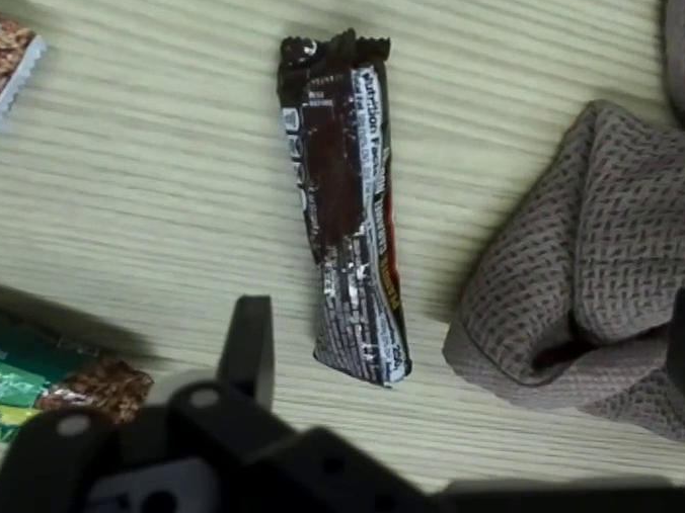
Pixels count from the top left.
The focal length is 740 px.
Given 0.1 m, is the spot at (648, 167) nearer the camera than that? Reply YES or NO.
NO

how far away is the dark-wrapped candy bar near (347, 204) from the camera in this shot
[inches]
approx. 9.2 in

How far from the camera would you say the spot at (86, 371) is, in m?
approx. 0.254 m

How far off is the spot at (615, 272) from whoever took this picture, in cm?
approx. 24.0 cm

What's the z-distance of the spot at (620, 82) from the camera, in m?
approx. 0.257 m

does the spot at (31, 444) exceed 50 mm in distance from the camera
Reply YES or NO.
YES

